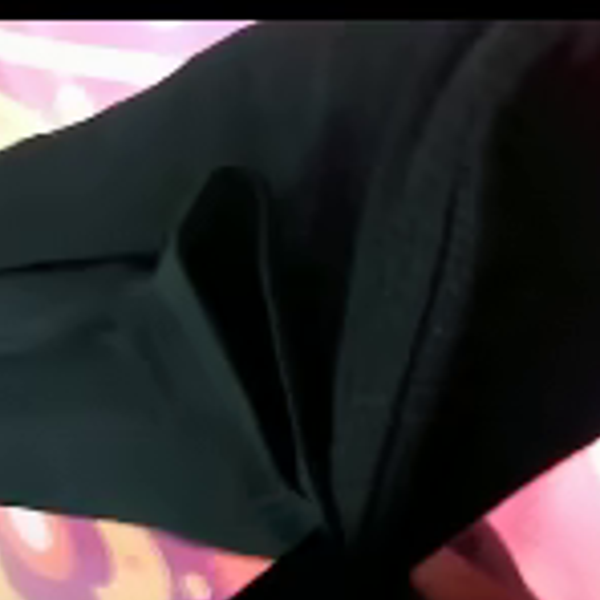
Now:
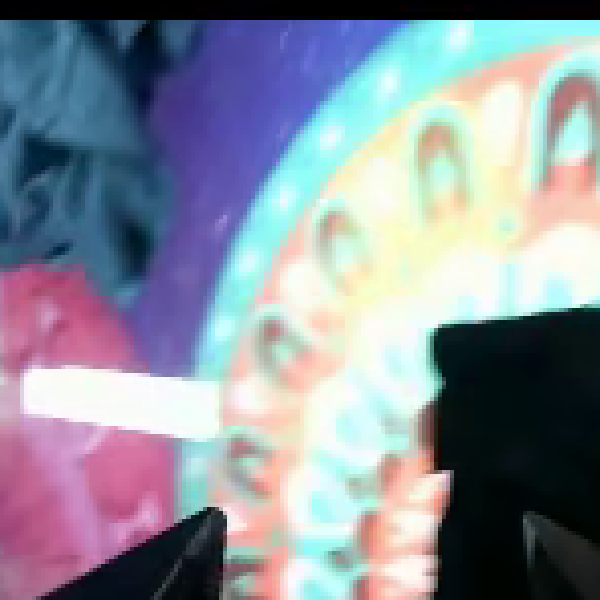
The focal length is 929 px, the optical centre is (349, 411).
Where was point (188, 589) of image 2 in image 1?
on the gripper
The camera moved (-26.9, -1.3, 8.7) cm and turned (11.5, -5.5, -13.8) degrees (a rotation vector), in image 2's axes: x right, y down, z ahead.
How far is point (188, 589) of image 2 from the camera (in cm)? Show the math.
Same point in image 1: it moves with the camera, so can't triangulate
Depth by eye ≈ 14.4 cm
